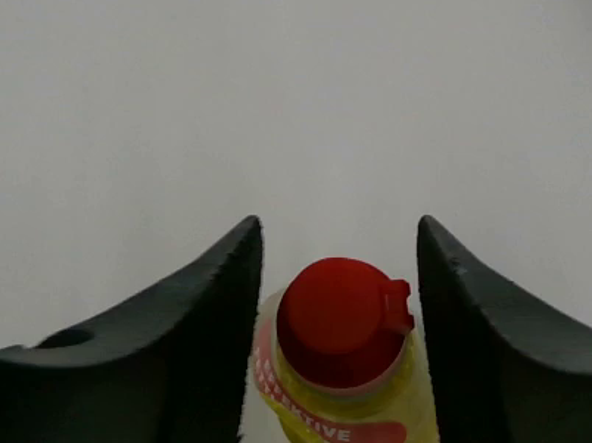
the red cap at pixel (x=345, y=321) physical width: 2.7 cm
